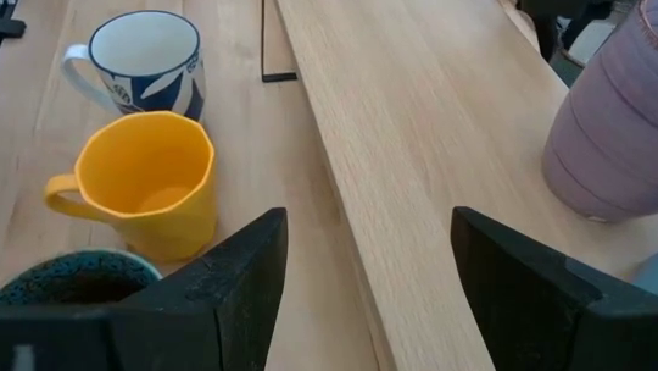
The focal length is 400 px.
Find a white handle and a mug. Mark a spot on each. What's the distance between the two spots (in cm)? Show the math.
White handle: pixel (94, 94), depth ≈ 35.2 cm
Mug: pixel (143, 49), depth ≈ 35.0 cm
Difference in the image plane ≈ 6.0 cm
Depth difference = 35.2 − 35.0 = 0.2 cm
Total distance = √(difference in the image plane² + depth difference²) = √(6.0² + 0.2²) = 6.0 cm
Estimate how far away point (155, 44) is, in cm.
35.2
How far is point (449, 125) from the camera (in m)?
0.262
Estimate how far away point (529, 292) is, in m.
0.072
